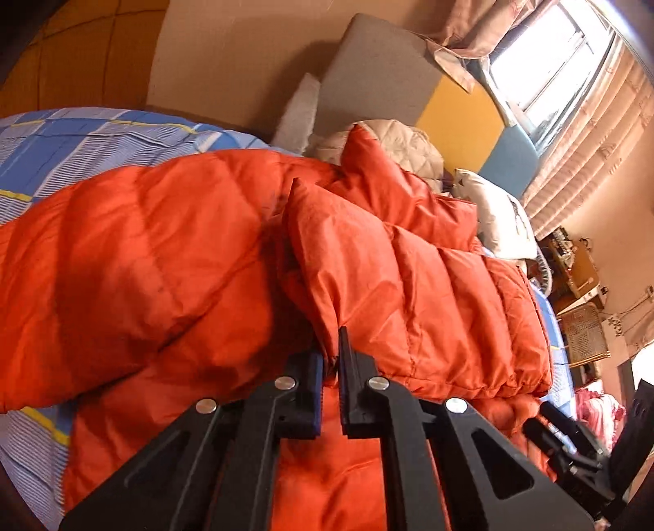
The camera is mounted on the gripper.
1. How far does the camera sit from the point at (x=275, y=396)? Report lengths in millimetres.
70 mm.
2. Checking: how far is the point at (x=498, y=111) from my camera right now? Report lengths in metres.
0.722 m.
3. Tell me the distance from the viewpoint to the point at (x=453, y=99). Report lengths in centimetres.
70.5 cm.
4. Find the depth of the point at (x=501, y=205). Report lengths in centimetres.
70.2 cm.
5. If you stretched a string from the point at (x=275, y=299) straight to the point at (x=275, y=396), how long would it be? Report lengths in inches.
2.7 in.
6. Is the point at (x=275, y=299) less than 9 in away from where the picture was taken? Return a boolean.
True
